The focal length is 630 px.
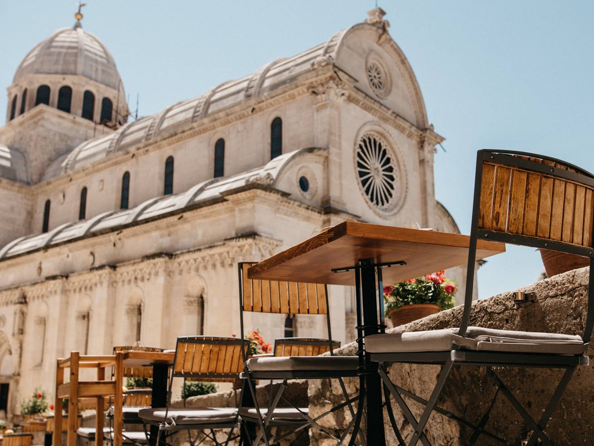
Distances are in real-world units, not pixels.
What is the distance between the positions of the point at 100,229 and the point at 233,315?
27.2 ft

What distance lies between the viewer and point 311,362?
3.21m

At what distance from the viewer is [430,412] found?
2.13 meters

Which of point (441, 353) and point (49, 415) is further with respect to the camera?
point (49, 415)

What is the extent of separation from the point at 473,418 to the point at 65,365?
11.1 ft

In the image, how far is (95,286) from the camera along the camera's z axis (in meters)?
22.9

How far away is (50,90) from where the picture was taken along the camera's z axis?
37.4 metres

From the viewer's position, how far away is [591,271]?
2331 mm

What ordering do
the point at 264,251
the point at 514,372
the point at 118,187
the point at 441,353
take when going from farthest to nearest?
1. the point at 118,187
2. the point at 264,251
3. the point at 514,372
4. the point at 441,353

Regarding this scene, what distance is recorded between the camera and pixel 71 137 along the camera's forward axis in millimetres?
36300

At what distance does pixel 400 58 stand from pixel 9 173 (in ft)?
70.2

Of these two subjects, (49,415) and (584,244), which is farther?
(49,415)

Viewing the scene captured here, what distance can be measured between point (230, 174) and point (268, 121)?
2418 mm

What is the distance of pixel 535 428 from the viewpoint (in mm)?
2288

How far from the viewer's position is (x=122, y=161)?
94.0 ft

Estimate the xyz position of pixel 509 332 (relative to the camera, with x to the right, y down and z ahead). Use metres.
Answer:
(0.77, 0.40, 2.21)

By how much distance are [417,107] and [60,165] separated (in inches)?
752

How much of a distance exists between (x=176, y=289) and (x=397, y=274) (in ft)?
55.4

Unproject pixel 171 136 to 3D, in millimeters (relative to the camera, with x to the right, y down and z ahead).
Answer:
(-5136, -3548, 26343)

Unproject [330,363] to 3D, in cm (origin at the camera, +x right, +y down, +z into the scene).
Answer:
(18, 73, 325)

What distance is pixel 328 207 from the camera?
20.2 meters

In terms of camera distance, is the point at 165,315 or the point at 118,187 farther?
the point at 118,187

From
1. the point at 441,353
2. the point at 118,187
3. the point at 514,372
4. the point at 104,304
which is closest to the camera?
the point at 441,353
